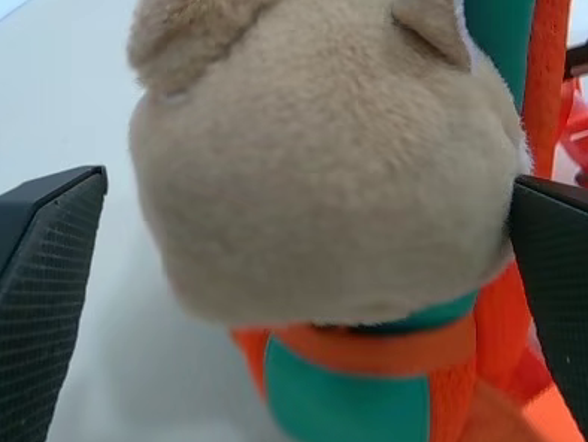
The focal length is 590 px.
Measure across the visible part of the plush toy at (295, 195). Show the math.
Actual size: about 6.7 cm
Opposite edges: (148, 225), (527, 150)
Size in pixels = sqrt((527 - 148)^2 + (225 - 150)^2) = 386 px
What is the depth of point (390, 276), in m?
0.095
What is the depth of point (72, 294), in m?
0.096
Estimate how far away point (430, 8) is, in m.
0.093
